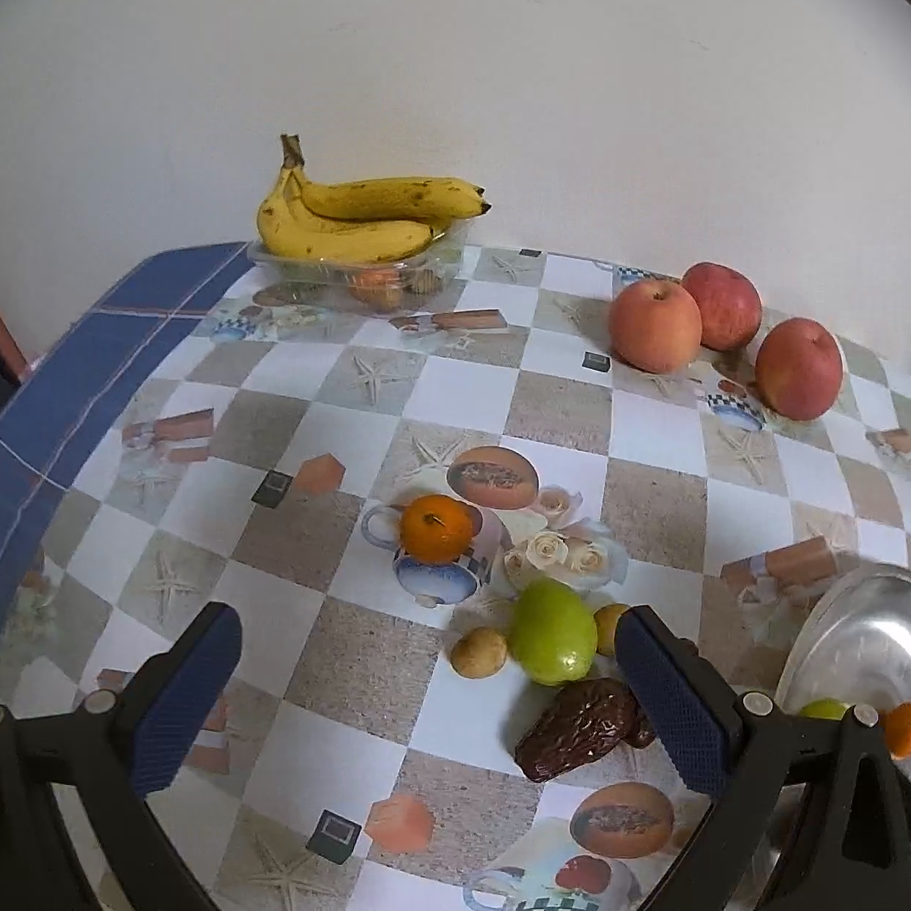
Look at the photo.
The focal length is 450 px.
the orange @ (438, 522) physical width:
4cm
farther from camera (the orange @ (438, 522) vs the green fruit @ (552, 637)):
the orange
